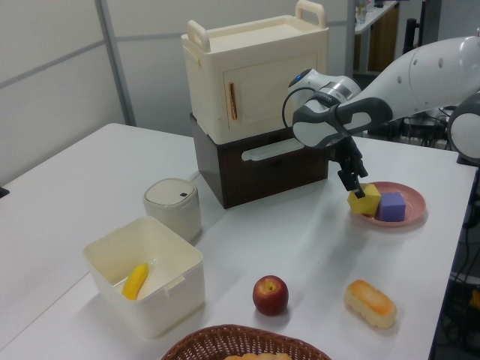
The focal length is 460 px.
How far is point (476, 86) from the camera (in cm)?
69.3
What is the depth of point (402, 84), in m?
0.78
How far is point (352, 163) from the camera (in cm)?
114.6
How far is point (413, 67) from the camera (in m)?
0.75
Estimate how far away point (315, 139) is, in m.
0.96
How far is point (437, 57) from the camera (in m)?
0.72
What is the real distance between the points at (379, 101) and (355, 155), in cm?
37.1
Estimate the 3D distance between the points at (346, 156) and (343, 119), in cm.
26.0
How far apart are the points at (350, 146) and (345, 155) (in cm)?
2.5
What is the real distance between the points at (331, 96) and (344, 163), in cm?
22.2
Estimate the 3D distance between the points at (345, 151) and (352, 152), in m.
0.02
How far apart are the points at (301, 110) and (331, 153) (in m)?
0.21
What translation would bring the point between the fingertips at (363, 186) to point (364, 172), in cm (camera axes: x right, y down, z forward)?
0.9, -3.8, 2.5
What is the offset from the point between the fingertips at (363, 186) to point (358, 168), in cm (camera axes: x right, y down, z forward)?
-0.8, -4.8, 2.4
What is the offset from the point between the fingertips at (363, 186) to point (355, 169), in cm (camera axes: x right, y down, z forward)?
-3.5, -4.4, -5.9
